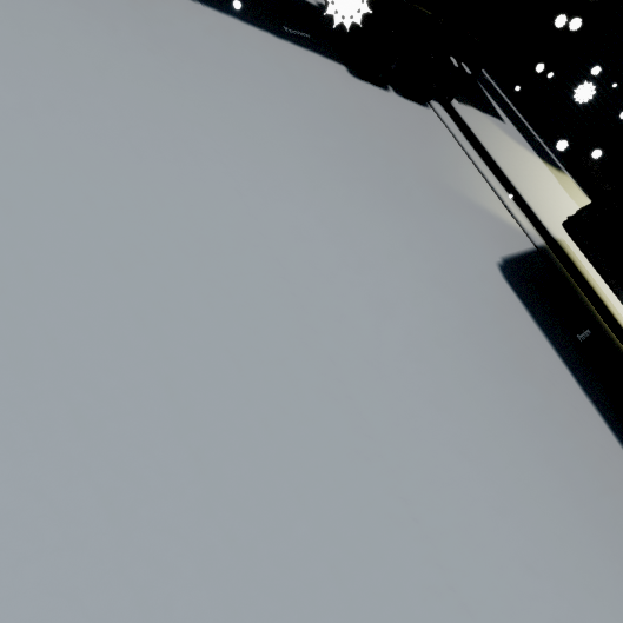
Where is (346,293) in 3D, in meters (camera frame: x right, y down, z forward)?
(0.43, -0.21, 4.60)

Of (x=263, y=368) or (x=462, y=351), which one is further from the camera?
(x=462, y=351)

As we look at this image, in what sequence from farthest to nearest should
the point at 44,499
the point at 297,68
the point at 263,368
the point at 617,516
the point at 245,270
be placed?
1. the point at 297,68
2. the point at 617,516
3. the point at 245,270
4. the point at 263,368
5. the point at 44,499

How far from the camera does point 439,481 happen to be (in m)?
3.89

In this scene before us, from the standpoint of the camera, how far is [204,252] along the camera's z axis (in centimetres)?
390

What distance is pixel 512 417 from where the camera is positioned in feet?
16.3

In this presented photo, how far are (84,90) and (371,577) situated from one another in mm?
5635

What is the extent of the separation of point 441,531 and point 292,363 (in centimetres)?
218

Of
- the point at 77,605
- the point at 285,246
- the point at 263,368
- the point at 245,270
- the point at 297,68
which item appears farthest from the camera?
the point at 297,68

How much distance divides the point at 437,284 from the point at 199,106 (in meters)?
4.10

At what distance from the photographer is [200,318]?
139 inches

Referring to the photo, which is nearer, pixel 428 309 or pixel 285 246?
pixel 285 246

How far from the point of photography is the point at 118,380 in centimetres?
292

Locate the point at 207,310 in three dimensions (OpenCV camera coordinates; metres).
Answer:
(-0.98, -0.01, 3.59)

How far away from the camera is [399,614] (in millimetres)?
3046

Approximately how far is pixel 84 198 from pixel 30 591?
3071 mm

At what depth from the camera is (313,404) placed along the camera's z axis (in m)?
3.63

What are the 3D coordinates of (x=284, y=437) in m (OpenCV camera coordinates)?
(-0.24, 1.12, 3.32)

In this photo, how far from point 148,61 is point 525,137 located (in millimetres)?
10246

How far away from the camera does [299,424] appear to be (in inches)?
136

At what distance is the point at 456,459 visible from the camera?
4.13 m

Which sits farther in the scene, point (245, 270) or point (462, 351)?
point (462, 351)

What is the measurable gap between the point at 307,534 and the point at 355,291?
2.71 metres
